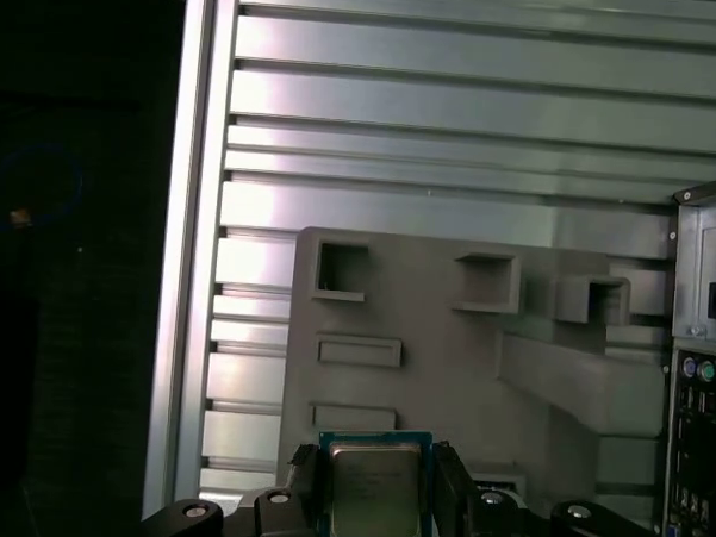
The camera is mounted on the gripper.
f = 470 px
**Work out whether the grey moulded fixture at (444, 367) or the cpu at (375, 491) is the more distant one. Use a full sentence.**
Comparing the grey moulded fixture at (444, 367) with the cpu at (375, 491), the object at greater depth is the grey moulded fixture.

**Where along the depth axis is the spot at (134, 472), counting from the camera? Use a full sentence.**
From the look of it, the spot at (134, 472) is 45.5 in from the camera.

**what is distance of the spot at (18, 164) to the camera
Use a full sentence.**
From where the picture was taken, the spot at (18, 164) is about 46.4 in away.

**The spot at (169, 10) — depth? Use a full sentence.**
The camera sees the spot at (169, 10) at a depth of 47.7 in.

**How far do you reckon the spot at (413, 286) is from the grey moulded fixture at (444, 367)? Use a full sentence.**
Measured in 3D, the distance from the spot at (413, 286) to the grey moulded fixture at (444, 367) is 2.3 in.

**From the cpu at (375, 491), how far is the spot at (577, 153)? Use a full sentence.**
A straight line from the cpu at (375, 491) to the spot at (577, 153) would be 11.4 in long.

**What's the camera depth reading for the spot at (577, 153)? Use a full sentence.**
Measured from the camera, the spot at (577, 153) is 13.4 in away.

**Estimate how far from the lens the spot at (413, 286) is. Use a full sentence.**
The picture puts the spot at (413, 286) at a depth of 12.7 in.

